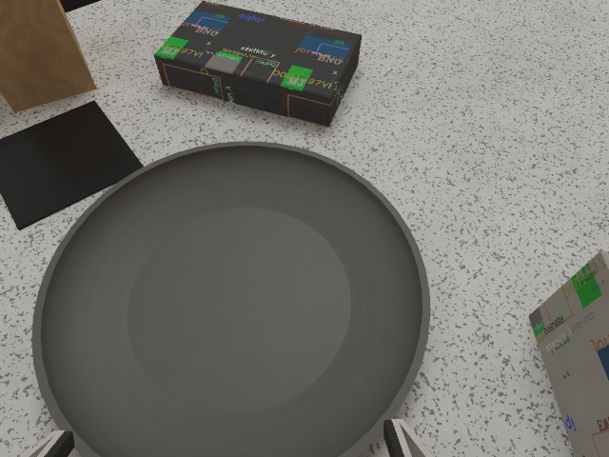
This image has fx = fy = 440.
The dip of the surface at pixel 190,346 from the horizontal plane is 0 deg.
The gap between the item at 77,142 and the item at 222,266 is 24mm.
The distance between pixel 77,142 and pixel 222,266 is 129mm.
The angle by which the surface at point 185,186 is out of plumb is 63 deg.
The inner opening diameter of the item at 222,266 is 166mm.
